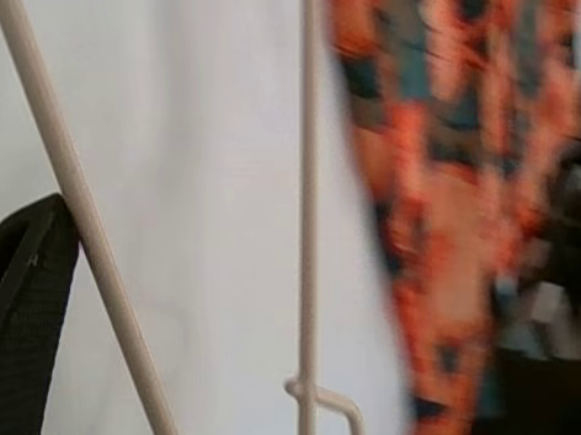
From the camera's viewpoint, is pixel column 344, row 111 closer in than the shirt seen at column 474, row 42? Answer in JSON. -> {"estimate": true}
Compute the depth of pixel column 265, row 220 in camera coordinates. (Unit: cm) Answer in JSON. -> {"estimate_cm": 24.5}
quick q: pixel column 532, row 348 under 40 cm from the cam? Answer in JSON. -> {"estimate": false}
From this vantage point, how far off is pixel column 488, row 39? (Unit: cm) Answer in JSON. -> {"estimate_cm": 39.8}
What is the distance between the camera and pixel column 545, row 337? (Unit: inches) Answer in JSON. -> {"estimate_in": 24.9}
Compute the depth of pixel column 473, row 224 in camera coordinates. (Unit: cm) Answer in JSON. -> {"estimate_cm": 41.5}
